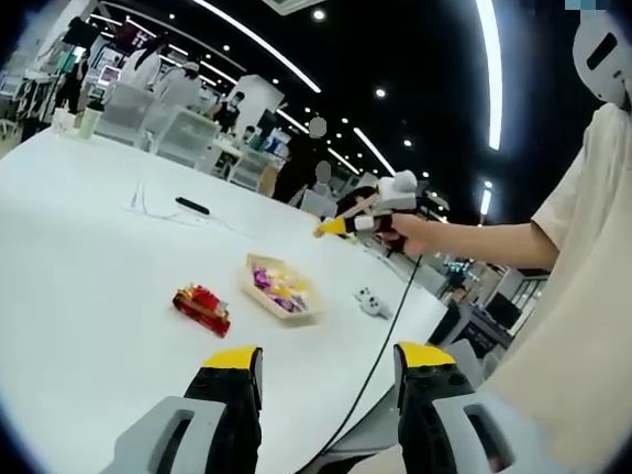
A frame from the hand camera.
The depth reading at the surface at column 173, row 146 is 1.48 m.
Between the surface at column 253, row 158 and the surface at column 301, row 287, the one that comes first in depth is the surface at column 301, row 287.
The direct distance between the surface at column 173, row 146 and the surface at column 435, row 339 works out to 3.80 m.
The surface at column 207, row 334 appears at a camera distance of 0.29 m.
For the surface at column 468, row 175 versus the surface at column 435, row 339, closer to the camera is the surface at column 435, row 339.
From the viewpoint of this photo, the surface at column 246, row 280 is 0.46 m away.
